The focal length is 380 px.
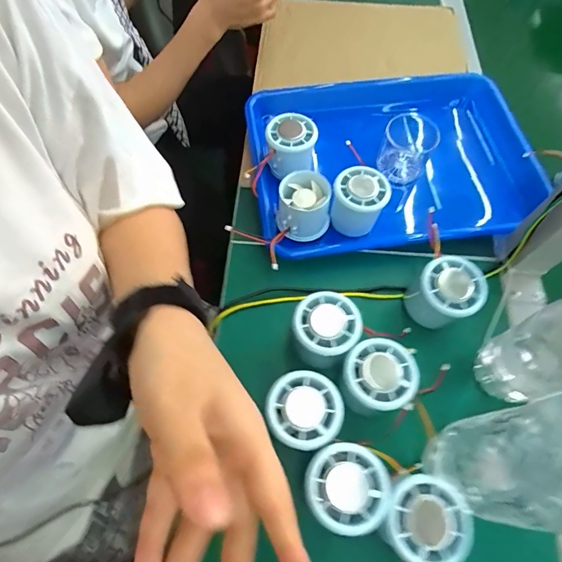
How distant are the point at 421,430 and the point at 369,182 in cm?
24.2

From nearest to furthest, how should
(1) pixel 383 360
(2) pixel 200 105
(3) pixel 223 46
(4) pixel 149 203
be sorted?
(1) pixel 383 360
(4) pixel 149 203
(3) pixel 223 46
(2) pixel 200 105

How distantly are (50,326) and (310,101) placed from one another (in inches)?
16.56

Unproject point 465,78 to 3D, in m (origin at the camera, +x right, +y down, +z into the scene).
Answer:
(0.237, -0.260, 0.489)

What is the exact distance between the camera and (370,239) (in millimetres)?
425

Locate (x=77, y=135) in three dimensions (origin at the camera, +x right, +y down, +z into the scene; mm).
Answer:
(-140, -100, 263)

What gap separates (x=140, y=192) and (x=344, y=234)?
0.219 meters

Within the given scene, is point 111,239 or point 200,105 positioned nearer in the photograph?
point 111,239

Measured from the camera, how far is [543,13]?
2.420ft

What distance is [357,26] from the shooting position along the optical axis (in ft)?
2.270

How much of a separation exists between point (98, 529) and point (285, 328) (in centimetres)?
33.3

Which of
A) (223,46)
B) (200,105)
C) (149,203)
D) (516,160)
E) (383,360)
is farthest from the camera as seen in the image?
(200,105)

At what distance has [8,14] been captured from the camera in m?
0.208

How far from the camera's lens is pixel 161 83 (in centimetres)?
54.2

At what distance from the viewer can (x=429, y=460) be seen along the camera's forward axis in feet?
0.977

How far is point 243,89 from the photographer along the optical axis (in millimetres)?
661

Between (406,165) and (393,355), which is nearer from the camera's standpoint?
(393,355)

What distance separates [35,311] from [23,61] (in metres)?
0.148

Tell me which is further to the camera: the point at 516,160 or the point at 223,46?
the point at 223,46

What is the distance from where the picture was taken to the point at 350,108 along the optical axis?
51.1 centimetres

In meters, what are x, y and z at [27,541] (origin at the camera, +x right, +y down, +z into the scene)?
(-0.275, 0.282, 0.413)

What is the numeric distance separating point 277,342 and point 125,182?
0.199 meters

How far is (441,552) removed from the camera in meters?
0.255
